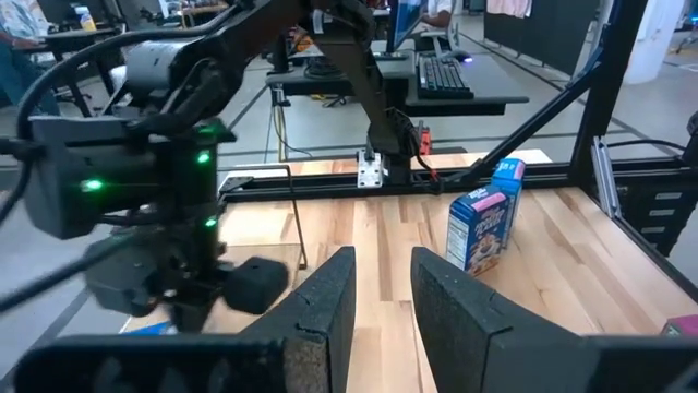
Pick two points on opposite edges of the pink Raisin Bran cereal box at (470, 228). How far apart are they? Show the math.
True span ≈ 8.3 cm
Opposite edges: (448, 226), (504, 232)
Span in the image = √((504 − 448)² + (232 − 226)²) = 56 px
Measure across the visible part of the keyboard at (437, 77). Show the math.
True span ≈ 14.7 cm
Opposite edges: (418, 77), (464, 77)
Span in the image = 464 − 418 = 46 px
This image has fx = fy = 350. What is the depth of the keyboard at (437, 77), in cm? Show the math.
Distance from the camera = focal length × true span / span in the image = 350 × 14.7 / 46 = 111.8 cm
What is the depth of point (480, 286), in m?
0.078
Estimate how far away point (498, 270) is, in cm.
52.4
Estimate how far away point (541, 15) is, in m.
4.091
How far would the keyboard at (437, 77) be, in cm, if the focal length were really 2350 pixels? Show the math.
Distance from the camera = focal length × true span / span in the image = 2350 × 14.7 / 46 = 751.0 cm
